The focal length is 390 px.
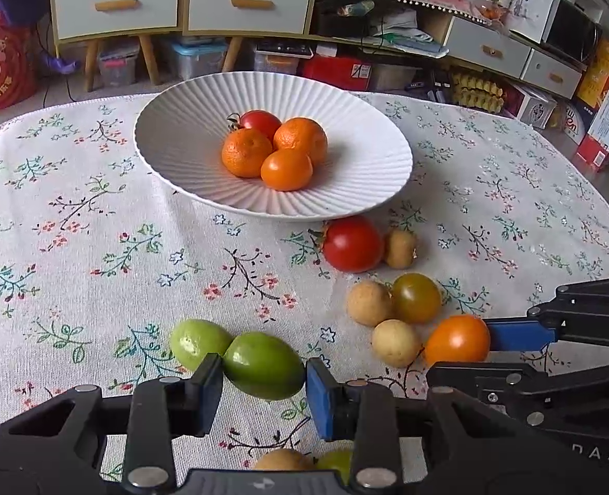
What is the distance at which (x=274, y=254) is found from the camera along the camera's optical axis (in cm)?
25.0

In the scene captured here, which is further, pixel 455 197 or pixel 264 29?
pixel 264 29

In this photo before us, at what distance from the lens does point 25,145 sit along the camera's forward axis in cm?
29.0

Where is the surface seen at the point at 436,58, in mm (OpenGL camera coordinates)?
(490, 681, -1224)

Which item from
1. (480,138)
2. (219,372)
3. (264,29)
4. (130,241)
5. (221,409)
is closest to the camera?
(219,372)

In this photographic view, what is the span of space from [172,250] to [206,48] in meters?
1.09

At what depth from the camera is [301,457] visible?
0.479ft

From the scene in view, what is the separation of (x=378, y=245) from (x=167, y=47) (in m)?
1.17

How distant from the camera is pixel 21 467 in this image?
0.05 metres

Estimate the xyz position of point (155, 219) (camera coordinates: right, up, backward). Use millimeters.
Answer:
(-102, 20, -252)

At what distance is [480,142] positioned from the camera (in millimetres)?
454

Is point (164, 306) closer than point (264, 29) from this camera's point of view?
Yes

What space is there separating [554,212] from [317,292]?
31.8 cm

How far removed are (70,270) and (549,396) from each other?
0.856ft

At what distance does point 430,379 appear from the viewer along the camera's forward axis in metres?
0.17

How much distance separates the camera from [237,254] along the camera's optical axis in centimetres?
24.5

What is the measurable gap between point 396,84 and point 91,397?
1502 mm

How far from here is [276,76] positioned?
0.35 meters

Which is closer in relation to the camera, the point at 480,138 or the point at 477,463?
the point at 477,463

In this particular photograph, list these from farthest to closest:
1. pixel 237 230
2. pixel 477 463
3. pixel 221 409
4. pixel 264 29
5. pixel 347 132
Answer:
1. pixel 264 29
2. pixel 347 132
3. pixel 237 230
4. pixel 221 409
5. pixel 477 463

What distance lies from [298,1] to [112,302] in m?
1.14

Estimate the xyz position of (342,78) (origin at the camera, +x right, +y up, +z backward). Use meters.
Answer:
(0.144, 0.589, -1.257)

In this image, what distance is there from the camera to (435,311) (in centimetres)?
22.5
